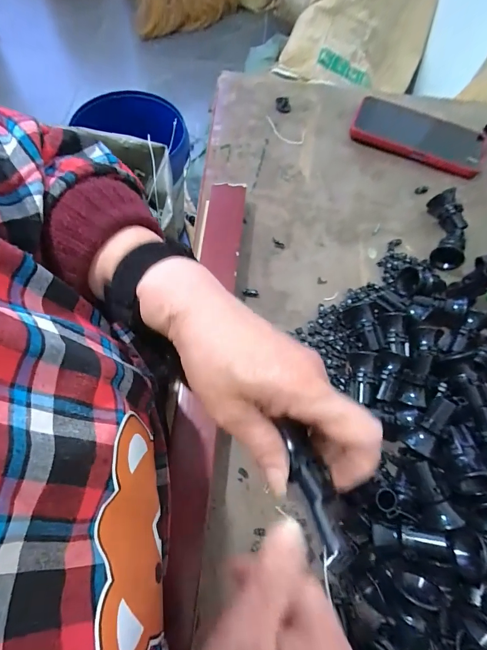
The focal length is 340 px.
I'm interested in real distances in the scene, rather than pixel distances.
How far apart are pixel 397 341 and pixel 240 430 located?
0.208m

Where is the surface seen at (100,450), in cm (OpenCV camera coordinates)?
(-7.2, 6.3, 16.2)

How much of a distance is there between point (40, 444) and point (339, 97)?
0.559m

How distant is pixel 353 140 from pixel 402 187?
91 mm

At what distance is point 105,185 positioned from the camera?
0.232 metres

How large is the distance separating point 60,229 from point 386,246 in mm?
341

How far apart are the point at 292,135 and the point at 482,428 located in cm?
39.4

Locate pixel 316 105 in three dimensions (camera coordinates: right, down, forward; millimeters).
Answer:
(95, -298, 498)

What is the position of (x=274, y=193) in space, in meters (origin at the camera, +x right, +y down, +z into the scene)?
(0.034, -0.157, 0.429)

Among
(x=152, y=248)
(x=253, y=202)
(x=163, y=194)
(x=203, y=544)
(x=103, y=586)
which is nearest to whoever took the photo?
(x=103, y=586)

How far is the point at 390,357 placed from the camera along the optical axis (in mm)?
327

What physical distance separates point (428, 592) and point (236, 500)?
0.470 ft

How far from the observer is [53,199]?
0.212 m

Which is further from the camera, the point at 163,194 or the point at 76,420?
the point at 163,194

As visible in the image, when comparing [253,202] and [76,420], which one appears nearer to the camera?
[76,420]

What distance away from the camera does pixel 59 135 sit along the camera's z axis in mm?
233

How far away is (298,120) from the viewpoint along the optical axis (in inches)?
19.20

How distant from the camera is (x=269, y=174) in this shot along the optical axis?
0.442 metres

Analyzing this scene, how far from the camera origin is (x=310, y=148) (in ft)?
1.531

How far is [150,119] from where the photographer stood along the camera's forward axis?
919 mm

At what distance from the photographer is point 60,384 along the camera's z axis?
0.158 meters

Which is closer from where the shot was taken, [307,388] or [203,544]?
[307,388]

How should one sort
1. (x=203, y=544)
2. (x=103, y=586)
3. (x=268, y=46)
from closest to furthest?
(x=103, y=586)
(x=203, y=544)
(x=268, y=46)
